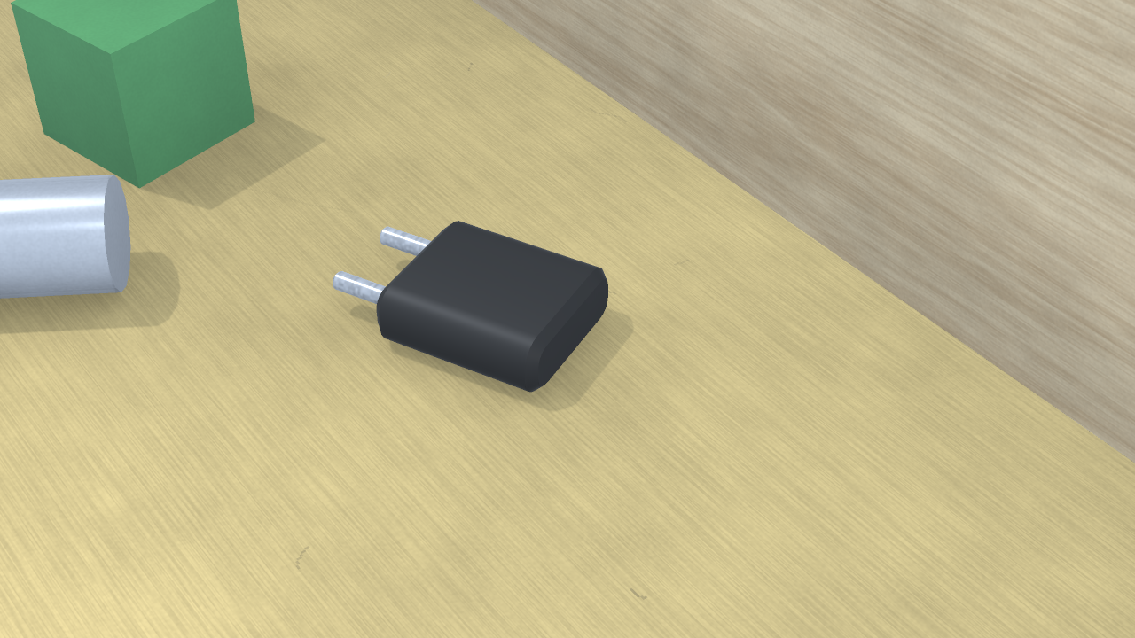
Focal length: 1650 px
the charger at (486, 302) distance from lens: 356mm
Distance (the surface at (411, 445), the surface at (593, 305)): 53mm
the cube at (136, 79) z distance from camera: 399mm
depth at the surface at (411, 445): 344mm
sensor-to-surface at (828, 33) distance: 403mm
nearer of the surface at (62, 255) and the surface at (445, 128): the surface at (62, 255)
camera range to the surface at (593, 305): 365mm
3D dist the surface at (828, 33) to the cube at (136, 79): 168mm
